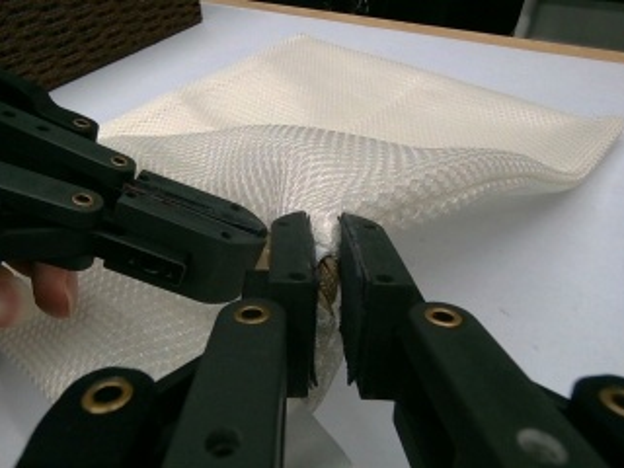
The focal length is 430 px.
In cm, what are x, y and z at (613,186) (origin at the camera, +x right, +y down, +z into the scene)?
(17.9, -2.9, 26.2)

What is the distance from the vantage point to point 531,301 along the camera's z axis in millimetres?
203

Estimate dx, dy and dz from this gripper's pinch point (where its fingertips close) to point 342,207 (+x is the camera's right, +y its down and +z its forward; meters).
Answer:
(0.007, -0.015, 0.020)

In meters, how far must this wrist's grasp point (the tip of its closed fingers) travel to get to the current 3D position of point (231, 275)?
0.03

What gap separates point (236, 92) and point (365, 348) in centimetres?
31.9

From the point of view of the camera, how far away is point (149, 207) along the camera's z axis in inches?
4.73

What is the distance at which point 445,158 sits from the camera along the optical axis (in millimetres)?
175

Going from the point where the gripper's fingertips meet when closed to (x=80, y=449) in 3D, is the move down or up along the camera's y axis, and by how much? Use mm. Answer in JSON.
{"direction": "down", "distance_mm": 18}

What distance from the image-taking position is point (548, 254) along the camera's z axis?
0.733ft

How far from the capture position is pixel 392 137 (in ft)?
0.99

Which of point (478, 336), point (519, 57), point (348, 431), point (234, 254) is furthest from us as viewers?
point (519, 57)

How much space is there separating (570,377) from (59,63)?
0.45 m

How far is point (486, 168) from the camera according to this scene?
0.18 metres

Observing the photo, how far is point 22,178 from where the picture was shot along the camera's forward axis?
0.11m

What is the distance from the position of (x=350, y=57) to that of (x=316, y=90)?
0.07 meters

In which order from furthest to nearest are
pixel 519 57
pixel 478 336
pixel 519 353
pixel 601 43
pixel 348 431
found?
pixel 601 43
pixel 519 57
pixel 519 353
pixel 348 431
pixel 478 336

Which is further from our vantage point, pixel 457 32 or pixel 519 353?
pixel 457 32

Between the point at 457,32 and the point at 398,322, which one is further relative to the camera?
the point at 457,32

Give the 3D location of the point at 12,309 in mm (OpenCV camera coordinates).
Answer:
(-85, 21, 115)

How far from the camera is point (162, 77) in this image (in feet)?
1.29

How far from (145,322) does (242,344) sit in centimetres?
14.2

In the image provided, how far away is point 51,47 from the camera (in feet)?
1.21

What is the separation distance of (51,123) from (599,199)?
0.28 meters

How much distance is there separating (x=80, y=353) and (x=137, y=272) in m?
0.09

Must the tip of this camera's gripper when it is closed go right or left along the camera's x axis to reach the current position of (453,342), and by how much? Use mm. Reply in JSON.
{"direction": "right", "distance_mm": 19}

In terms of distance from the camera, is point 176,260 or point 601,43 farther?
point 601,43

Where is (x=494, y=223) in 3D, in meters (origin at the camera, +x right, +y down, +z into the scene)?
(0.101, -0.006, 0.241)
